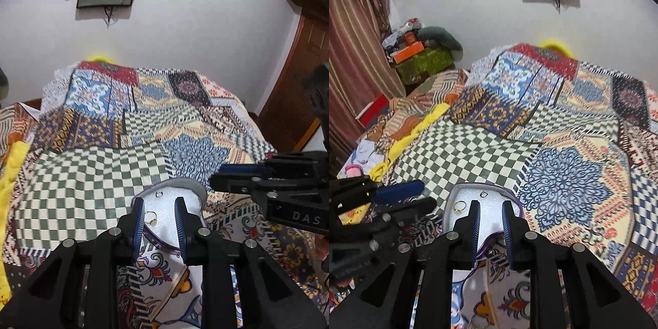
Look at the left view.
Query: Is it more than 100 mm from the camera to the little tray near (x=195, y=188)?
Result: Yes.
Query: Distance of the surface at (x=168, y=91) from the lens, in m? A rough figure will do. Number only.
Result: 0.58
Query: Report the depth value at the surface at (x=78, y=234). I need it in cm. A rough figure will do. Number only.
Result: 16
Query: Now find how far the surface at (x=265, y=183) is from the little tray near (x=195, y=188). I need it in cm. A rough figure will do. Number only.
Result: 11
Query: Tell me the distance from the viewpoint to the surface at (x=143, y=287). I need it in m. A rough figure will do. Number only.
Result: 0.14
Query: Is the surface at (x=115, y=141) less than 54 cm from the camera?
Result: Yes.
